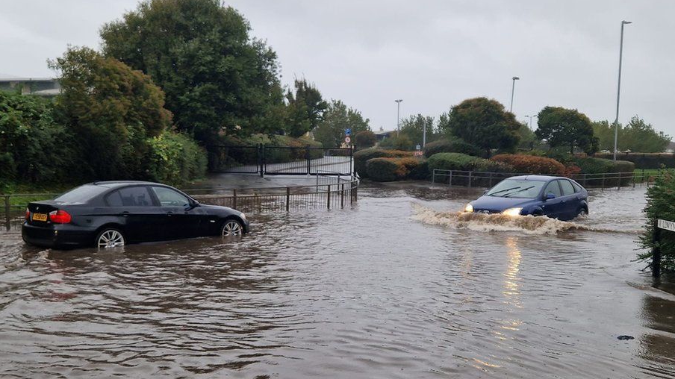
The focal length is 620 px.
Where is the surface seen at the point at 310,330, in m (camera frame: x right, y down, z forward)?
(-0.28, 1.51, 6.59)

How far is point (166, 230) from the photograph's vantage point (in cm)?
1229

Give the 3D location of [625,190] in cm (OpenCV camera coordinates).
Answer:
(1639, 6, 3550)

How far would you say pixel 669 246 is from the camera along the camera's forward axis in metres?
9.92

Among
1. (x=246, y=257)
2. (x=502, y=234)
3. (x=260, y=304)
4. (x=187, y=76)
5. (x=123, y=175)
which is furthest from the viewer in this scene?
(x=187, y=76)

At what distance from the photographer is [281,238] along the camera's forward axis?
1397 centimetres

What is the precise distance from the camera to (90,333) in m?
6.29

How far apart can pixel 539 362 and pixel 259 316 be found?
3.13 m

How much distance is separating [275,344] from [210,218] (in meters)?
7.47

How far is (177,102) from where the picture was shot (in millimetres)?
30419

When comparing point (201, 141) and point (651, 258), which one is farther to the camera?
point (201, 141)

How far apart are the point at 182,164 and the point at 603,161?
26.9 meters

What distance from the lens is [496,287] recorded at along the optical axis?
30.1 feet

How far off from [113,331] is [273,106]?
31.6m

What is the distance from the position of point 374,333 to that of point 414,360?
907 millimetres

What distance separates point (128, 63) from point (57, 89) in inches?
677

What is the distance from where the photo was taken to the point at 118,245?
11401mm

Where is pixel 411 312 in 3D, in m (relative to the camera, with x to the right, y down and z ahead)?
(0.90, 1.50, 7.55)

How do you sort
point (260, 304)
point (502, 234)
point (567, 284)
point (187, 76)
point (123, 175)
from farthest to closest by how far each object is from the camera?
point (187, 76) → point (123, 175) → point (502, 234) → point (567, 284) → point (260, 304)

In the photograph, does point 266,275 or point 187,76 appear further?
point 187,76

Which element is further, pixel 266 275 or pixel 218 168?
pixel 218 168

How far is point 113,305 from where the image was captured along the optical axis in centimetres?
753

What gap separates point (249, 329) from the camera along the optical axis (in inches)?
260
